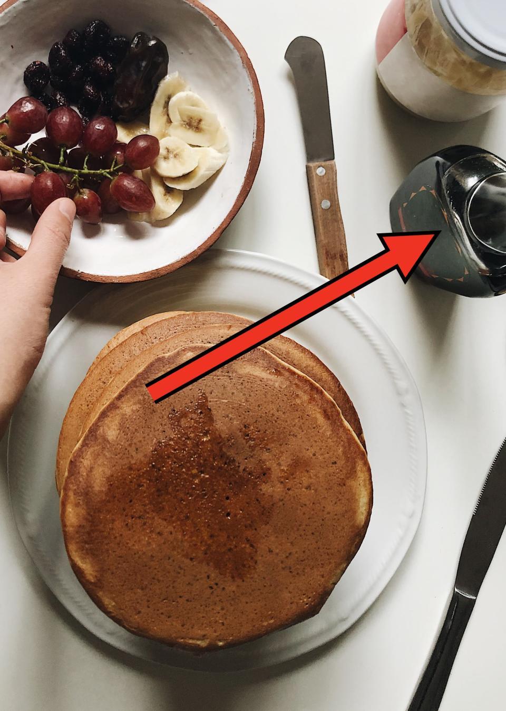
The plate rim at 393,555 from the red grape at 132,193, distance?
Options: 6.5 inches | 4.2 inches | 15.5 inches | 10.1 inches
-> 10.1 inches
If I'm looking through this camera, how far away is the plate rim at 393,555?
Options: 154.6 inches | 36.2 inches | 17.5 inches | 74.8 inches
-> 17.5 inches
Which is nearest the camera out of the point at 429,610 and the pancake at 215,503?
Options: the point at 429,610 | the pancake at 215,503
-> the pancake at 215,503
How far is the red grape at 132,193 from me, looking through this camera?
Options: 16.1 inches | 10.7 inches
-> 16.1 inches
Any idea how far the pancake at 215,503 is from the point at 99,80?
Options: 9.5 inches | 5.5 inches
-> 9.5 inches
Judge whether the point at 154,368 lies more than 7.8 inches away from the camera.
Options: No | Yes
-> Yes
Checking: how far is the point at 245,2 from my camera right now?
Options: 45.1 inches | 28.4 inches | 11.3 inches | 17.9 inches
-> 17.9 inches
